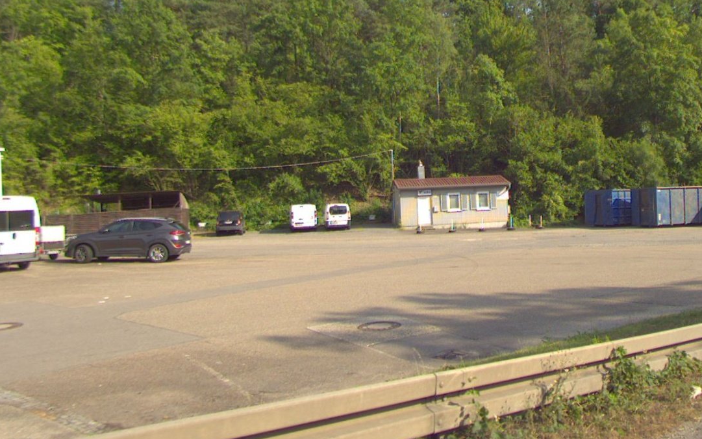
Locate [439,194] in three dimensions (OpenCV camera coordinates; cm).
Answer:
(667, -179, 4752)

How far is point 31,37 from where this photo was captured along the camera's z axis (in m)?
65.7

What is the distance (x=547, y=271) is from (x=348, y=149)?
38547mm

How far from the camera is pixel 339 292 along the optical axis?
15.1 metres

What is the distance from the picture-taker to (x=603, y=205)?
143 feet

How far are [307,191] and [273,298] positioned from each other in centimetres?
4272

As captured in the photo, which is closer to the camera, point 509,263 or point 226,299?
point 226,299

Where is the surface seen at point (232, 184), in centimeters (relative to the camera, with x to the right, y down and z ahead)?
(-1025, -298, 5826)

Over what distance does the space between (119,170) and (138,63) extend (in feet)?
36.3

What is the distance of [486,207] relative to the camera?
4769cm

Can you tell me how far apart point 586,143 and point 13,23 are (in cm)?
5993

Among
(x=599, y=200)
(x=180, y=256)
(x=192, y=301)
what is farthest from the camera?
(x=599, y=200)

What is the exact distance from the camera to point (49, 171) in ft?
170

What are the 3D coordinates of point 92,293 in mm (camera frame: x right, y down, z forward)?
(-5991, 1656, 16074)

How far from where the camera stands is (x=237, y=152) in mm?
55832

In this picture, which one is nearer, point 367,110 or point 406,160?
point 406,160

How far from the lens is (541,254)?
73.4ft

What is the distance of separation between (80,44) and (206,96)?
10.8 meters

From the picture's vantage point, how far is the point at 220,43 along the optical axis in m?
61.7

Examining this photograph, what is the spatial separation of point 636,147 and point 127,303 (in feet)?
151

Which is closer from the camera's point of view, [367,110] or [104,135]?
[104,135]

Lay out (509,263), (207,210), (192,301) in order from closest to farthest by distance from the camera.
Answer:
(192,301), (509,263), (207,210)

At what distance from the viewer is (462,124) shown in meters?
54.6
